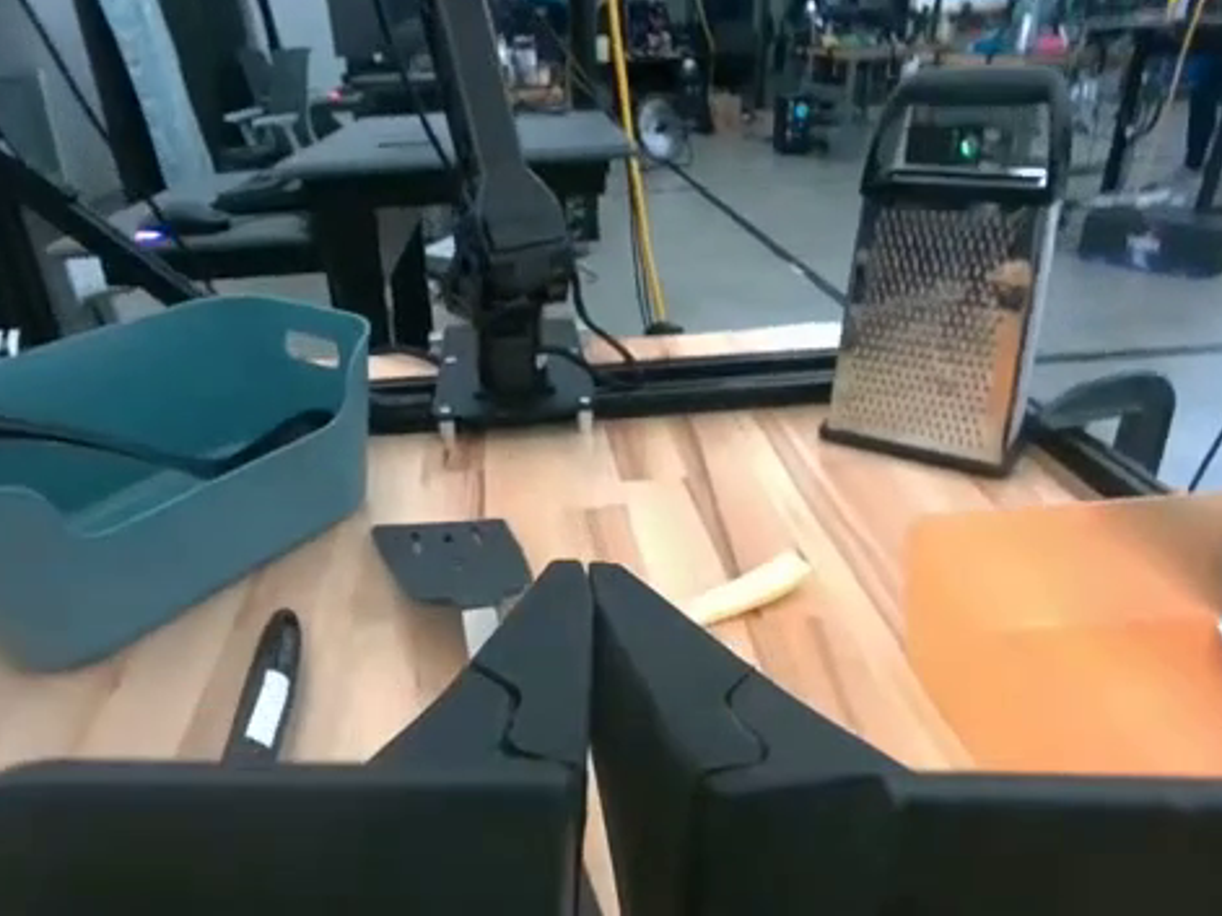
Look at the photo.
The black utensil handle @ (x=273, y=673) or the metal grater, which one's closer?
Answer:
the black utensil handle
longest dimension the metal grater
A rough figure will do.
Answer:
10 inches
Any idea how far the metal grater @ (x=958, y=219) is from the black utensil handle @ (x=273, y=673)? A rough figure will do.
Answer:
19 inches
